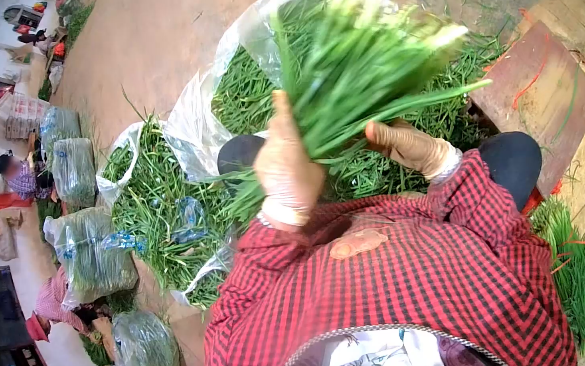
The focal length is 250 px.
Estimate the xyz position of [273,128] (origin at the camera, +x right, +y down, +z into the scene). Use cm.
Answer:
(-2.5, -7.0, 31.3)

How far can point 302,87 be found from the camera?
29.9 centimetres

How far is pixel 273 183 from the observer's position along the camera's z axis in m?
0.322

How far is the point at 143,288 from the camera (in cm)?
131.3

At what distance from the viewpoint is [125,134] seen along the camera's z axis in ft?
1.952

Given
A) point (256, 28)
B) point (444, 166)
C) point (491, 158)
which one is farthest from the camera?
point (256, 28)

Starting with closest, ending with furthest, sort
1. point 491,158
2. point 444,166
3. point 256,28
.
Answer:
point 444,166 → point 491,158 → point 256,28

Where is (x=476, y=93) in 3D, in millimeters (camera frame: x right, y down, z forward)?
(412, -198, 408)

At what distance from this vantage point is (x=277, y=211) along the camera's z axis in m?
0.330

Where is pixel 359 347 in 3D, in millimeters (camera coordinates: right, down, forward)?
(57, 149, 177)

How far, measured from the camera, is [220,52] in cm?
53.2

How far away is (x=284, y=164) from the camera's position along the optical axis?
30.2 cm

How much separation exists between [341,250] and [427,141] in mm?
174

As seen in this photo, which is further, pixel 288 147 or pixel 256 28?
pixel 256 28

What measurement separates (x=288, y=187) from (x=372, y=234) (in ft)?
0.418

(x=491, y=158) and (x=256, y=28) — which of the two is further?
(x=256, y=28)

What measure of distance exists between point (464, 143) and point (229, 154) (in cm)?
63.8

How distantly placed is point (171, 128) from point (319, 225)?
15.64 inches

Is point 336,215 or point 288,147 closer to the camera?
point 288,147

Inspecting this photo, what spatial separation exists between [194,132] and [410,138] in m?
0.450

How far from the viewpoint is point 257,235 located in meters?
0.317

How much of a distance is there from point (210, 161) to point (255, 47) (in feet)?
1.070

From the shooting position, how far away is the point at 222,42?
0.532 m
